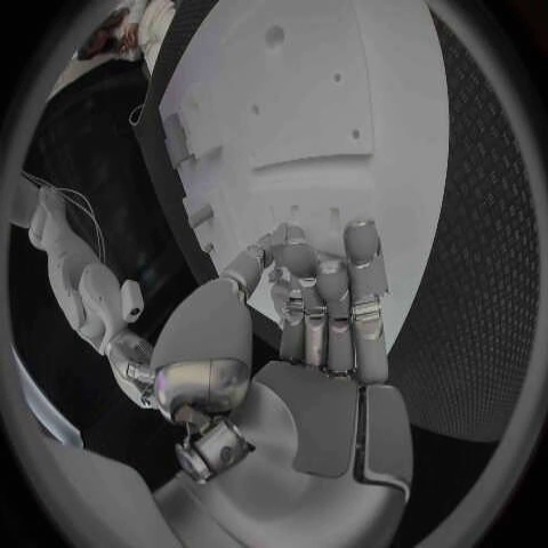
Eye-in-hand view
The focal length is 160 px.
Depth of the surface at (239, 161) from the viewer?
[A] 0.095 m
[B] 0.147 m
B
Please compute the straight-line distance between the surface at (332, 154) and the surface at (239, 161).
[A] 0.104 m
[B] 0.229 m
A
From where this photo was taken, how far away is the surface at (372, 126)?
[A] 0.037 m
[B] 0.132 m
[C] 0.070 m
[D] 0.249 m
C
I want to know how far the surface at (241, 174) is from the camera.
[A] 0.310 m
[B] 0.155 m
B
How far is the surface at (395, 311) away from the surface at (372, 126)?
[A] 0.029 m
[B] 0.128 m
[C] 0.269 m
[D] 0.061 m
B
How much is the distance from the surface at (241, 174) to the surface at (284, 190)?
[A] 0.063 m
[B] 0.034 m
A
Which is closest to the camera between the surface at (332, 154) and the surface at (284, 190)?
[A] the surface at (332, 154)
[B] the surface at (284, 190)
A
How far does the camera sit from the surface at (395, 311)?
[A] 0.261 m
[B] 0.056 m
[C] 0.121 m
C
